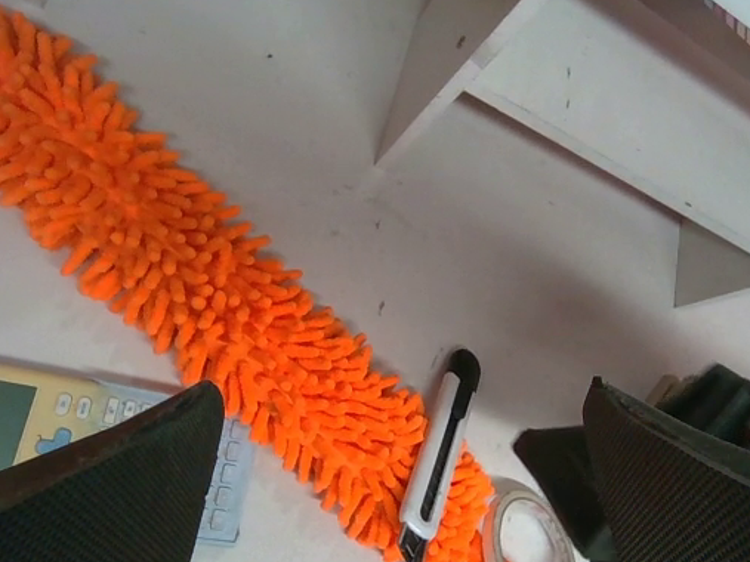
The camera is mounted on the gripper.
Please report the left/right offset of the calculator near <5, 413> from the gripper. Answer in cm.
left by 20.9
What's the approach distance from the fingertips to the calculator near <5, 413>, in cm? Leave out the unit.
7.5
